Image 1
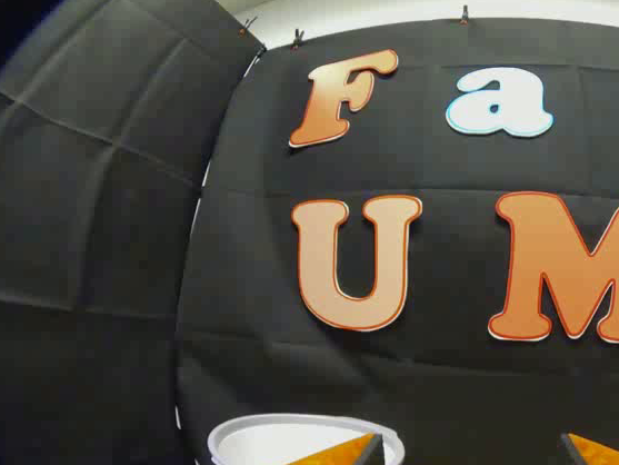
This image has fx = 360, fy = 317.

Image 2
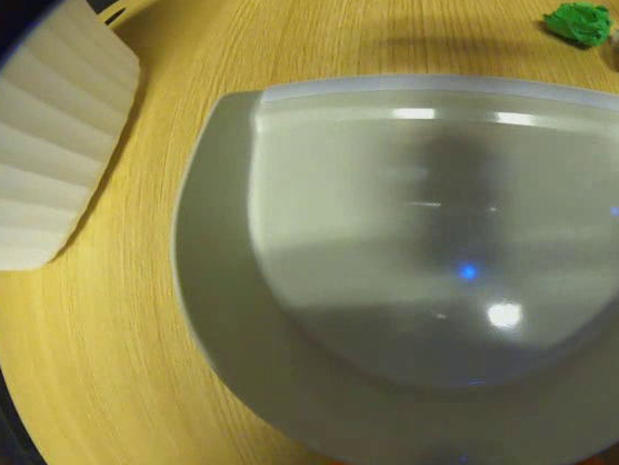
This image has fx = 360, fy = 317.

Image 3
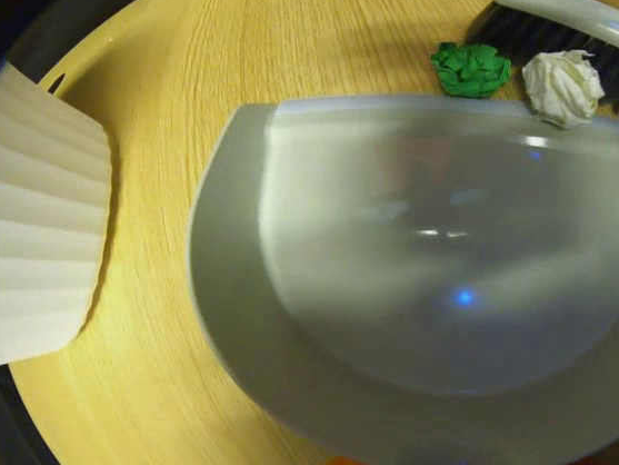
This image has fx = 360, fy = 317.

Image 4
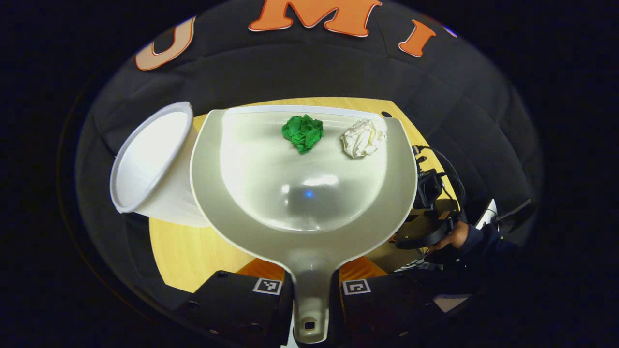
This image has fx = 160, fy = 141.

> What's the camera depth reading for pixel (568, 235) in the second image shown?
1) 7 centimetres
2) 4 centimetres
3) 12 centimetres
3
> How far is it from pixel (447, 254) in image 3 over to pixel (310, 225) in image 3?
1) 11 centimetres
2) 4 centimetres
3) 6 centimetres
3
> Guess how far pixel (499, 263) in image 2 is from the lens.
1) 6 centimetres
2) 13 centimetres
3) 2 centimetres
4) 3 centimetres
2
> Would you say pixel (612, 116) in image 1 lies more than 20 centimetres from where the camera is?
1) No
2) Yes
2
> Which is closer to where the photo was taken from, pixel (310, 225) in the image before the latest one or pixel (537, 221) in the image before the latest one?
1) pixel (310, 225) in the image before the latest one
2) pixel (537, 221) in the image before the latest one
2
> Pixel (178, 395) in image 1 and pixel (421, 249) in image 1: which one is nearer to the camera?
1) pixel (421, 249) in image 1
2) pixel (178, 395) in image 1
1
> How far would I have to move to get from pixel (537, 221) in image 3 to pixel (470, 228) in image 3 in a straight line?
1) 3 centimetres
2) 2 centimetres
1
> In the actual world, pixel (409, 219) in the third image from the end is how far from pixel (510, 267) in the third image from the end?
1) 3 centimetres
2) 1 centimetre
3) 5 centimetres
3
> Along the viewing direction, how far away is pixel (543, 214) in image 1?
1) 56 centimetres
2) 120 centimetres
1
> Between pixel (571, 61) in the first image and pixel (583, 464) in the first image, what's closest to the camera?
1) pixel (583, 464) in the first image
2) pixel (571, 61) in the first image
1
